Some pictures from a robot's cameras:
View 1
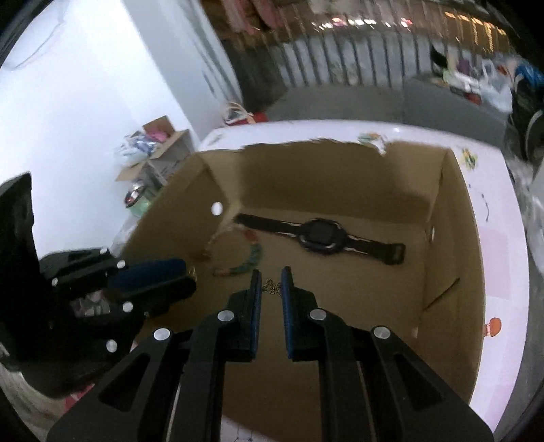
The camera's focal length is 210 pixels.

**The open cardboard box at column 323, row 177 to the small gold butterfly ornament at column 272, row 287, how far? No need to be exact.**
14 centimeters

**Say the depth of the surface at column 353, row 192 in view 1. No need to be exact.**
21 centimeters

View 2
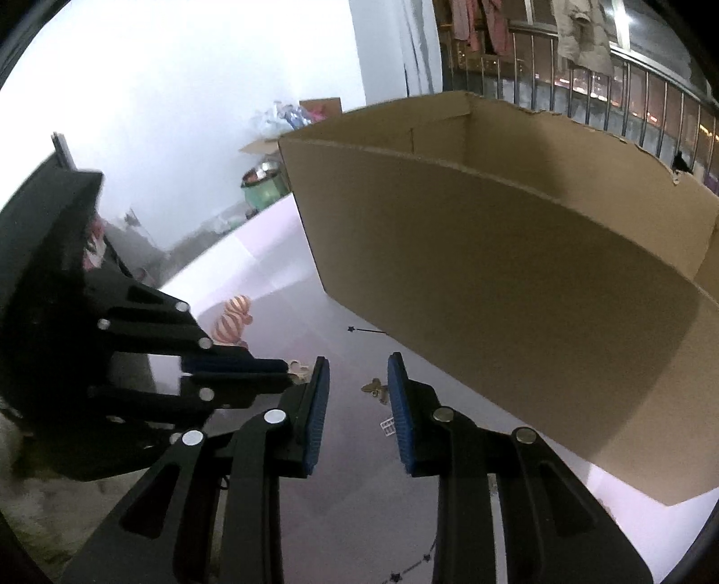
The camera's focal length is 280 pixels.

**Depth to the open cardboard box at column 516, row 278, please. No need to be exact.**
7 centimeters

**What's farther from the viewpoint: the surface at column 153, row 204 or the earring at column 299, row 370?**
the surface at column 153, row 204

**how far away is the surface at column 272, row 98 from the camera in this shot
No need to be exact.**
117 centimeters

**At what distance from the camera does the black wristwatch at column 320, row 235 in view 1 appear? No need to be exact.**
24 centimeters

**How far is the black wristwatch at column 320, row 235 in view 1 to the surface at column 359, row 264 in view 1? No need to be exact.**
6 centimeters

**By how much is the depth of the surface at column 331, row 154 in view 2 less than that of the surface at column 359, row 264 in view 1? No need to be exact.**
11 centimeters

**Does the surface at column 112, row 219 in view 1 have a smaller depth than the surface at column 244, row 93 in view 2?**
nope

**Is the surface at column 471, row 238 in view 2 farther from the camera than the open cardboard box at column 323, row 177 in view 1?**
nope

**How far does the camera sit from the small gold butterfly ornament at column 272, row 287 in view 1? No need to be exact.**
23 centimeters

